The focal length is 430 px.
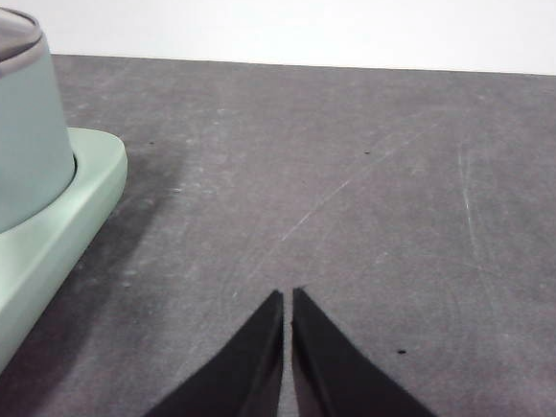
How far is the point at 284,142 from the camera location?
466 millimetres

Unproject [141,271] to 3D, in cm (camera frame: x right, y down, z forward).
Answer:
(-9.3, 4.3, 29.9)

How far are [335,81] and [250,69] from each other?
13.3 cm

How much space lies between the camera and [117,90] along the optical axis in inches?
22.60

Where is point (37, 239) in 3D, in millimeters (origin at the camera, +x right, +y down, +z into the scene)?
(-130, 17, 239)

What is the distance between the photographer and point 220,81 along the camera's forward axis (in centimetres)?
61.9

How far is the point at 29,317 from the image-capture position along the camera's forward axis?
0.731ft

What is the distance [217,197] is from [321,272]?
0.123m

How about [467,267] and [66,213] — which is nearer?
[66,213]

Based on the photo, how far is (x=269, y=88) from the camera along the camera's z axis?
1.966 feet

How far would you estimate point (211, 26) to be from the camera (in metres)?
0.666

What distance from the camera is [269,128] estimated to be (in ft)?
1.615

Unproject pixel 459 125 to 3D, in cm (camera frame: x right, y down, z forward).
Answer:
(21.8, -10.0, 51.5)

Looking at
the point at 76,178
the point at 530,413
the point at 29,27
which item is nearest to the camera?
the point at 530,413

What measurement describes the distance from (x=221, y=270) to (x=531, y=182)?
0.309 meters

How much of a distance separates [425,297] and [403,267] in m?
0.030

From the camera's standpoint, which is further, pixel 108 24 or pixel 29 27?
pixel 108 24

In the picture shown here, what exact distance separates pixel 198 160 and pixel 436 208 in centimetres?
22.8

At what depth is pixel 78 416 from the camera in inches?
8.52

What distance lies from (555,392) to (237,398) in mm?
234

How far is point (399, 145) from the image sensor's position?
18.38 inches

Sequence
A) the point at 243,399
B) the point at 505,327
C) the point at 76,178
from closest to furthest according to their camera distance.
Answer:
the point at 243,399 → the point at 505,327 → the point at 76,178

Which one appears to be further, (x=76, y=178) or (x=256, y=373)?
(x=76, y=178)
